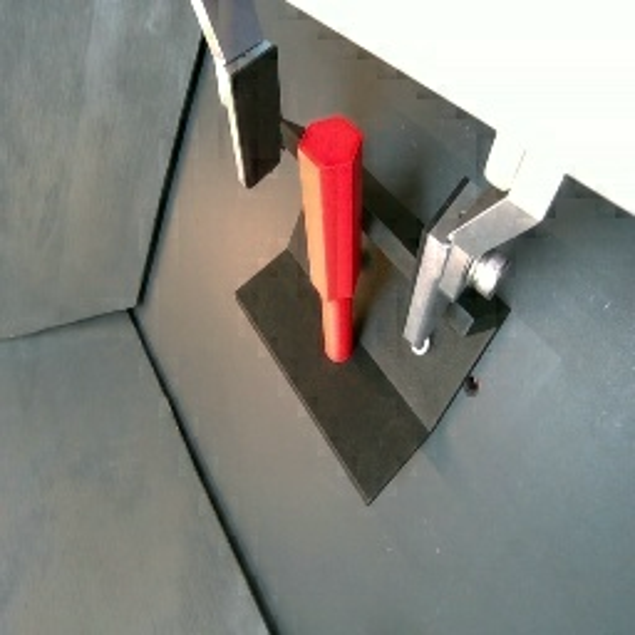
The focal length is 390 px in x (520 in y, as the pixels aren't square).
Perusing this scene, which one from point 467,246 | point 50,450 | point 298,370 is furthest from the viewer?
point 50,450

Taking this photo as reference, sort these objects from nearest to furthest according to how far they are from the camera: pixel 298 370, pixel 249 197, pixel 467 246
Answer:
1. pixel 467 246
2. pixel 298 370
3. pixel 249 197

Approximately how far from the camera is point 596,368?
0.491 ft

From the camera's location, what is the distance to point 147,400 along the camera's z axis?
14.20 inches

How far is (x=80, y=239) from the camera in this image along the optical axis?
0.364 m

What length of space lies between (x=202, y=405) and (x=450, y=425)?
0.216 meters

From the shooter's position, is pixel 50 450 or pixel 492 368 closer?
pixel 492 368

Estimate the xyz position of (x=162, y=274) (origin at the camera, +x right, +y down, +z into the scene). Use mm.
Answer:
(-140, -30, 365)

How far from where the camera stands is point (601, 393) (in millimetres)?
149

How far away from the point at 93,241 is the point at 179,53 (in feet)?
0.521

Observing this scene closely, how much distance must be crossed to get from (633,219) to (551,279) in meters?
0.030

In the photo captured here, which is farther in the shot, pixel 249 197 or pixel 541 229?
pixel 249 197

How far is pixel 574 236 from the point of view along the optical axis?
0.500ft

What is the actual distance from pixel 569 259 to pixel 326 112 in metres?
0.142

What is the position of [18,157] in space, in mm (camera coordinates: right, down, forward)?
(-257, -105, 337)

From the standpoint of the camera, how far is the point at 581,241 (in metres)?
0.151

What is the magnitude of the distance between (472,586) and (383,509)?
0.052m

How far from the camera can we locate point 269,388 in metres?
0.274

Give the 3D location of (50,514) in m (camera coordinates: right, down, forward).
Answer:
(-0.222, 0.127, 0.328)

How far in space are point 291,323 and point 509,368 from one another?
11.2cm

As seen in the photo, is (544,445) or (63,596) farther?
(63,596)

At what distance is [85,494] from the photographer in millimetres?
331

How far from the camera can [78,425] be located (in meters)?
0.359
